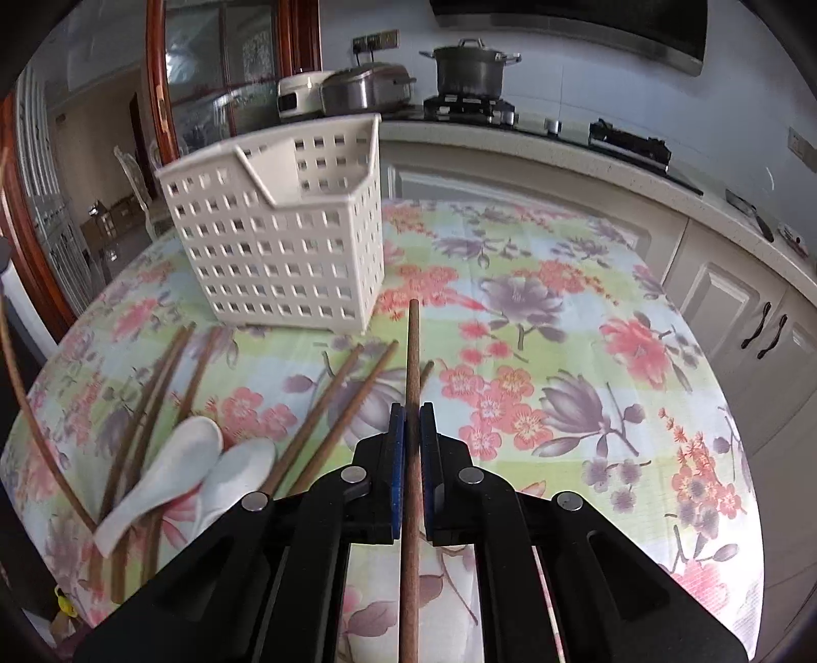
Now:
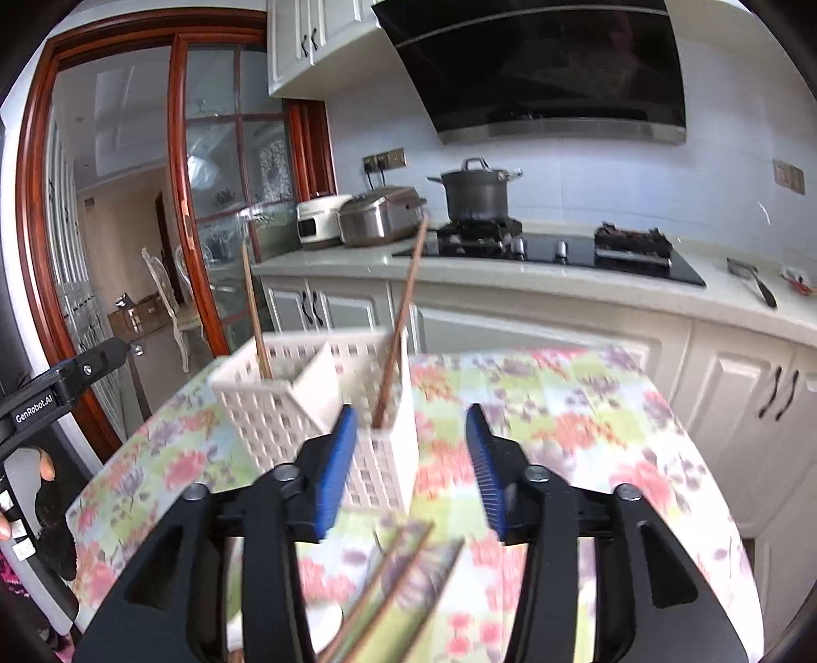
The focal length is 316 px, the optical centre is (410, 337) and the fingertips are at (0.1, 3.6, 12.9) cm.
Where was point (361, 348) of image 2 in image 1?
[329, 139]
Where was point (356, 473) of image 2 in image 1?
[305, 262]
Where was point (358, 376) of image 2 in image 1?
[322, 171]
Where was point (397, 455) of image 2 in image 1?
[356, 231]
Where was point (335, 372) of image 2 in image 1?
[297, 166]
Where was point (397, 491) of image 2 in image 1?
[351, 286]
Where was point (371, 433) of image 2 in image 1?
[326, 200]
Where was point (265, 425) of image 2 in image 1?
[210, 215]
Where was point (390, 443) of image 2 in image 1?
[348, 212]
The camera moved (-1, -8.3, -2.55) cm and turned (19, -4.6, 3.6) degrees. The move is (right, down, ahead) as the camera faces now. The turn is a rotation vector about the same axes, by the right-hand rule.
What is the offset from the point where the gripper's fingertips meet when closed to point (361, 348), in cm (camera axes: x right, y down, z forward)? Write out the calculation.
Same point in image 1: (329, 139)
Lens distortion: too large to triangulate
Depth ≈ 26.7 cm
Right of the camera = (x − centre x) × depth ÷ focal length = (361 − 410) × 26.7 ÷ 316 = -4.1 cm
Down from the camera = (y − centre y) × depth ÷ focal length = (348 − 337) × 26.7 ÷ 316 = 0.9 cm
Offset = (right, down, depth) − fingertips = (-4.1, 0.9, 26.7) − (0.1, 3.6, 12.9) = (-4.2, -2.7, 13.8) cm
Would the fingertips close on that exact spot? no
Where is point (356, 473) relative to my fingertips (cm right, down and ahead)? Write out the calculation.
Same point in image 1: (305, 262)
Lens distortion: too large to triangulate
Depth ≈ 22.9 cm
Right of the camera ≈ -4.2 cm
Down from the camera ≈ 10.7 cm
Offset = (right, down, depth) − fingertips = (-4.2, 10.7, 22.9) − (0.1, 3.6, 12.9) = (-4.3, 7.1, 10.0) cm
Would the fingertips close on that exact spot? no
